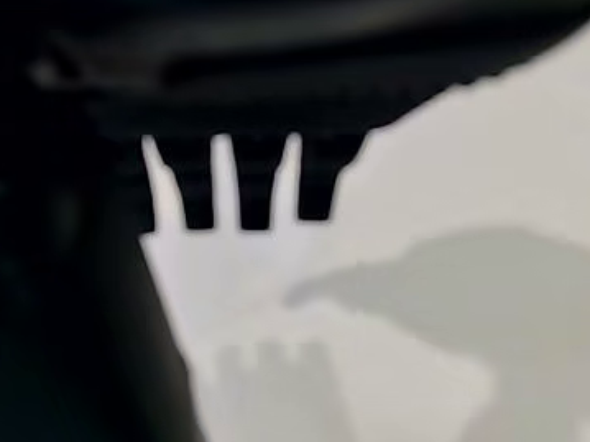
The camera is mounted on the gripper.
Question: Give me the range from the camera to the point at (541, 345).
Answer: about 9.2 inches

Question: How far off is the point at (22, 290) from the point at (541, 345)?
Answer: about 9.2 inches

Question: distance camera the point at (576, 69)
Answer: about 11.4 inches

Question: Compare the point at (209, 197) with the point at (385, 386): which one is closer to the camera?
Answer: the point at (209, 197)

